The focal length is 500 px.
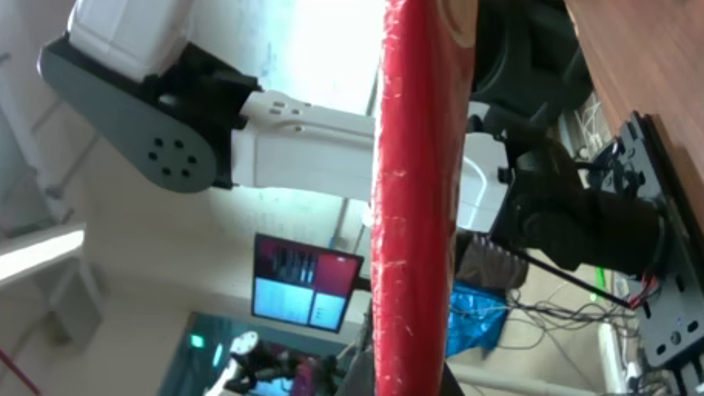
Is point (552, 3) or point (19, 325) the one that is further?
point (19, 325)

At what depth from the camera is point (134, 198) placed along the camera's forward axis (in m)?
3.28

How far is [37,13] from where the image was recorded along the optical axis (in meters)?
2.44

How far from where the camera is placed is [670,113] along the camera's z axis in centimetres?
43.8

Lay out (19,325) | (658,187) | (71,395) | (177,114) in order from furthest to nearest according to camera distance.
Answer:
1. (71,395)
2. (19,325)
3. (658,187)
4. (177,114)

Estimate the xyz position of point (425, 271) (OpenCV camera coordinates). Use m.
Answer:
(0.009, 0.009, 0.063)

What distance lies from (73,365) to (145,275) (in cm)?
69.9

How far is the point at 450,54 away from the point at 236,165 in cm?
30.1

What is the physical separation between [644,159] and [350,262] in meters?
1.15

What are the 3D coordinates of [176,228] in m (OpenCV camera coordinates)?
(-1.146, 0.203, 3.429)

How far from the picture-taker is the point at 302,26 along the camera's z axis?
2738 mm

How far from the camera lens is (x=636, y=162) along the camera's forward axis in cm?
43.0

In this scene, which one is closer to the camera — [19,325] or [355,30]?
[355,30]

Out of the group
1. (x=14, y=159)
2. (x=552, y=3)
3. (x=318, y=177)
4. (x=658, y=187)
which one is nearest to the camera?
(x=318, y=177)

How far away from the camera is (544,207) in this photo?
0.33m

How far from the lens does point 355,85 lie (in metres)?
2.91

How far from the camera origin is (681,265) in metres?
0.34

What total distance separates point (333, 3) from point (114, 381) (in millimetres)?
2726

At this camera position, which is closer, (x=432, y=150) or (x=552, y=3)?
(x=432, y=150)

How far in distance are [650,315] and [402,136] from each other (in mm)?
381

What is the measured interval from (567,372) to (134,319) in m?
2.99

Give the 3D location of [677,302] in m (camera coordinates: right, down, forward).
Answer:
(0.233, 0.075, 0.334)

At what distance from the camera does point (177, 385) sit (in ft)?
11.34
